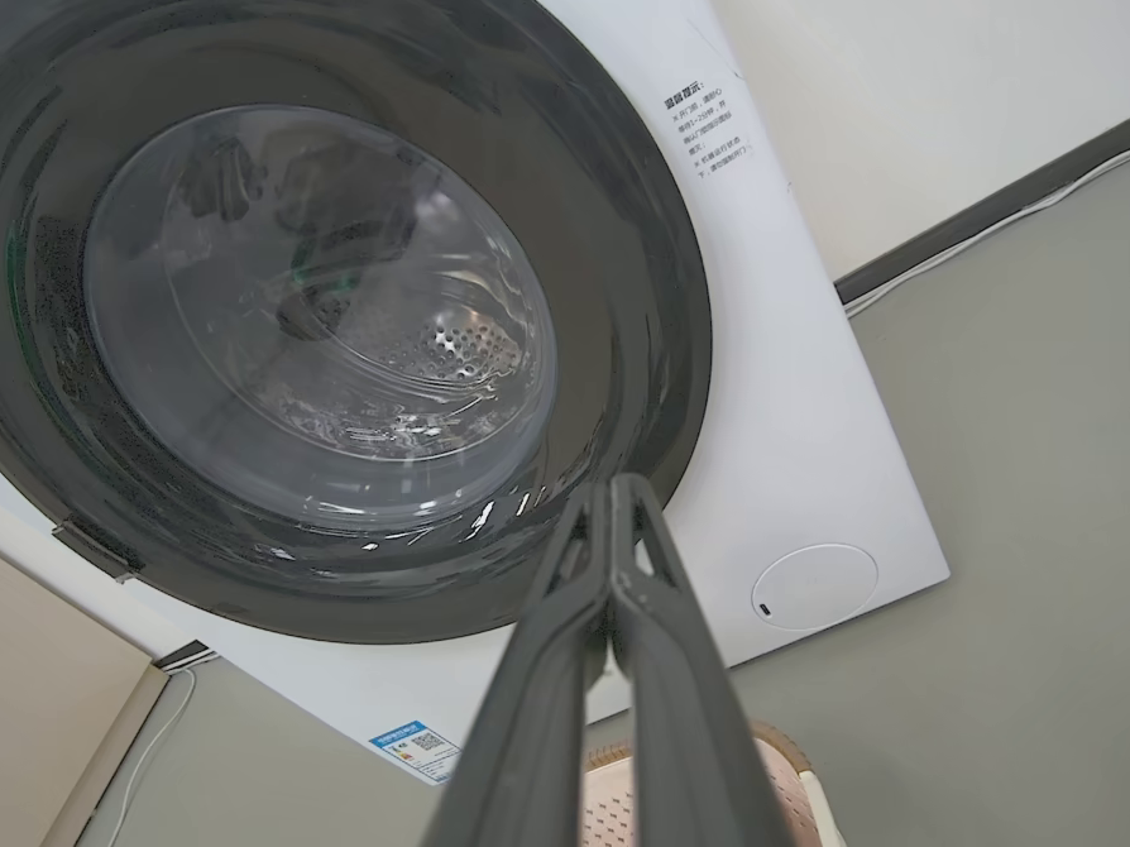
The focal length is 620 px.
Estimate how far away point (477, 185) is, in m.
0.358
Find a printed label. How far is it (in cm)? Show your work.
Position in the image: (700, 115)
Edge pixels: (686, 86), (726, 166)
Apparent size = sqrt((726 - 686)**2 + (166 - 86)**2) = 89 px
True size ~ 4.7 cm
Distance = focal length * true size / apparent size = 620 * 4.7 / 89 = 32.7 cm
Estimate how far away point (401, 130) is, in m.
0.343
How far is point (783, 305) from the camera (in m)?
0.407
